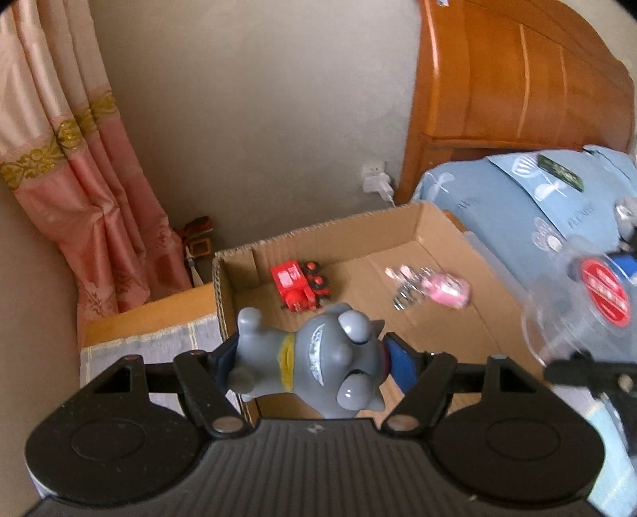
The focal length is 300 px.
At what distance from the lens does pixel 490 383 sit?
69mm

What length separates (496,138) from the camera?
26.93 inches

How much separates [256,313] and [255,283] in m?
0.197

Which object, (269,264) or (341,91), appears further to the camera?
(341,91)

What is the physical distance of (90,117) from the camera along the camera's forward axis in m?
0.340

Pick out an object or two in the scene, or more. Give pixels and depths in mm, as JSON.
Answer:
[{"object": "open cardboard box", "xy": [434, 318], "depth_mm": 289}, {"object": "grey cat figurine", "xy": [319, 358], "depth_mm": 111}, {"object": "blue flowered pillow", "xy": [498, 203], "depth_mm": 607}, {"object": "wooden headboard", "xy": [518, 79], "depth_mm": 573}, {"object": "pink curtain", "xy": [80, 179], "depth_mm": 349}, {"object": "red toy train", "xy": [301, 284], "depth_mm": 287}]

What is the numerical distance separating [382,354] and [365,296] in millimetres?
195

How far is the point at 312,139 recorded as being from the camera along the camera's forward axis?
0.780 meters

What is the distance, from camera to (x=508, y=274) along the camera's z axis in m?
0.350

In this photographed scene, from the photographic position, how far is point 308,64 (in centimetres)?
61.6

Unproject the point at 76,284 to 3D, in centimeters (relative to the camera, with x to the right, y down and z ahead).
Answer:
(-53.9, 3.9, 50.9)

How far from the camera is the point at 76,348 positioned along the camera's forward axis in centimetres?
46.0

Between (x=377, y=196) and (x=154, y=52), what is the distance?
32.25 inches

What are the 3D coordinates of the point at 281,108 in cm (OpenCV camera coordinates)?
(-8.9, -41.0, 68.8)

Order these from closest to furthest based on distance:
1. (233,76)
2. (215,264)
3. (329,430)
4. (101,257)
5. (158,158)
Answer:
(329,430), (215,264), (101,257), (233,76), (158,158)

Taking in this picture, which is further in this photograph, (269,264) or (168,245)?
(168,245)

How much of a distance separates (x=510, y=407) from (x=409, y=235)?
1.043 ft

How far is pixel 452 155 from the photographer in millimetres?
703
